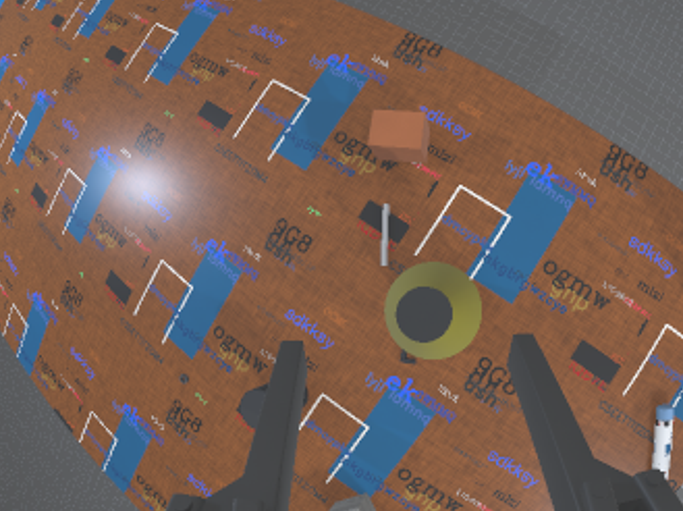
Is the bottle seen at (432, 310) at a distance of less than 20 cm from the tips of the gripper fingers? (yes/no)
yes
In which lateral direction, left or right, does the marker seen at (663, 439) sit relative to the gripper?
The marker seen at (663, 439) is positioned to the gripper's right.
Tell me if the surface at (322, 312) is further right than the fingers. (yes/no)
no
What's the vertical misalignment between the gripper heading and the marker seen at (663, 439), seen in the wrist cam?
According to the wrist camera, the marker seen at (663, 439) sits relative to the claw's center line at 22.3 cm down.
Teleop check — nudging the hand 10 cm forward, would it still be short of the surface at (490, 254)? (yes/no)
yes
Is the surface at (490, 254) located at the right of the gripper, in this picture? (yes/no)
yes
